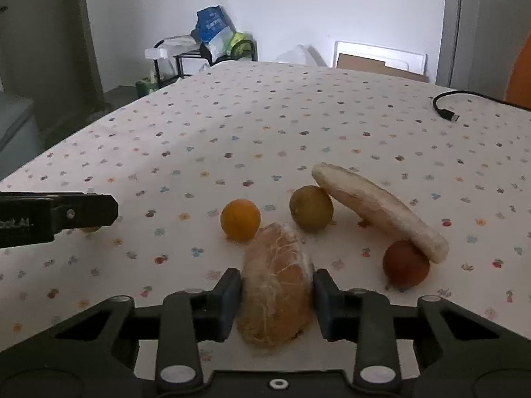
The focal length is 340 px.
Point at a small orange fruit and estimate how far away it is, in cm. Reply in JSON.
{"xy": [239, 217], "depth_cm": 19.6}
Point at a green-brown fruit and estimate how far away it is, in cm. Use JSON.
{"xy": [310, 205], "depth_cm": 19.6}
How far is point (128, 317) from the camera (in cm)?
7.8
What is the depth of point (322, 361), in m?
0.14
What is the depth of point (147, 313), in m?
0.08
